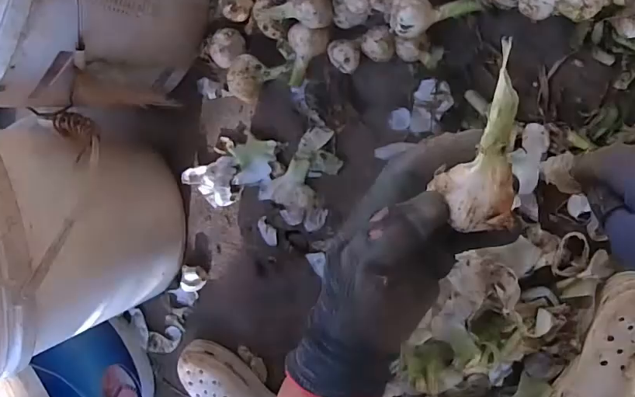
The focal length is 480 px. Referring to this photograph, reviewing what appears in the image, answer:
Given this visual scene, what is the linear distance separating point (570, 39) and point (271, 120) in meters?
0.380

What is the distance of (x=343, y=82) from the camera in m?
0.566

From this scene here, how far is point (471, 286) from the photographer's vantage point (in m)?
0.508

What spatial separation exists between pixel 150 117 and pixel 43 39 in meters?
0.208

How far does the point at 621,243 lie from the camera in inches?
10.60

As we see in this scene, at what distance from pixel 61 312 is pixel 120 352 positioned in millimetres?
276

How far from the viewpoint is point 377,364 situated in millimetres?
283

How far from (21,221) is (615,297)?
61.7 cm

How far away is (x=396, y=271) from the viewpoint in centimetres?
25.0

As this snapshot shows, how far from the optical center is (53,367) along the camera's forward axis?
21.97 inches

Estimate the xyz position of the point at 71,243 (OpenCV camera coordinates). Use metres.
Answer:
(-0.267, 0.051, 0.466)

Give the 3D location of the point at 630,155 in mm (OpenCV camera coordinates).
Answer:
(199, -26, 258)

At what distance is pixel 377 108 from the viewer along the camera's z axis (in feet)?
1.860

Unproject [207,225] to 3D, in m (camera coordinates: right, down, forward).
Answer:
(-0.158, 0.039, 0.674)

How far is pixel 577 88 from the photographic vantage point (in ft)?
1.537

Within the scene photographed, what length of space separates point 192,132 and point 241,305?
0.252m

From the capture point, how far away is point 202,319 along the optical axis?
27.46 inches
